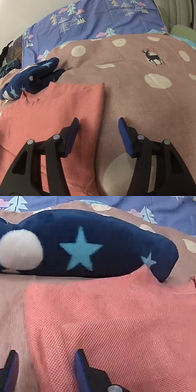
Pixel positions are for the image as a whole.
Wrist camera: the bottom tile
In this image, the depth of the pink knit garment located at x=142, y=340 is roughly 17 cm.
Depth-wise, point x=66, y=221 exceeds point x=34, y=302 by 7 cm.
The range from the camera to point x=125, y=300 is 22 cm.
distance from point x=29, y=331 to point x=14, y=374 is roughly 5 cm
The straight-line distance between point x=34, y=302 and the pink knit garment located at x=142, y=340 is 11 cm.
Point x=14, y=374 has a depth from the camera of 10 cm.
